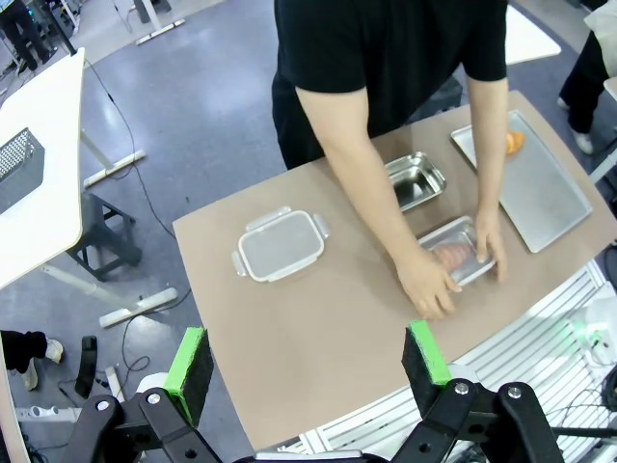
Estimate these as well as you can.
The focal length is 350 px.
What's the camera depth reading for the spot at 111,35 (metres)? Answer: ~2.82 m
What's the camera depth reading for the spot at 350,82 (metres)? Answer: ~0.54 m
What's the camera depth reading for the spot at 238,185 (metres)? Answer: ~1.94 m
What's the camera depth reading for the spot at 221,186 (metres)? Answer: ~1.95 m
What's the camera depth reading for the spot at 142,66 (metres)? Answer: ~2.49 m
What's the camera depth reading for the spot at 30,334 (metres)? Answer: ~1.44 m
